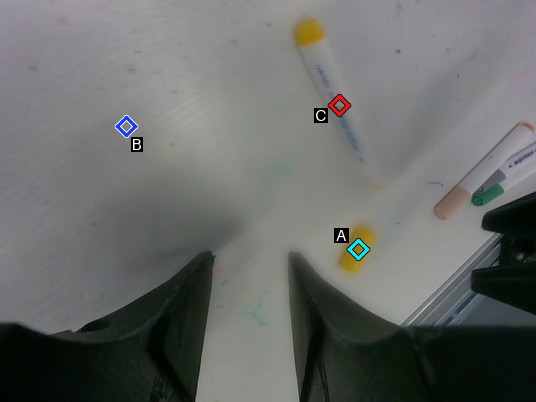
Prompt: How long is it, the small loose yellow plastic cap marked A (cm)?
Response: 3.2

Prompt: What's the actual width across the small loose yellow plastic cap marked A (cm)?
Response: 1.6

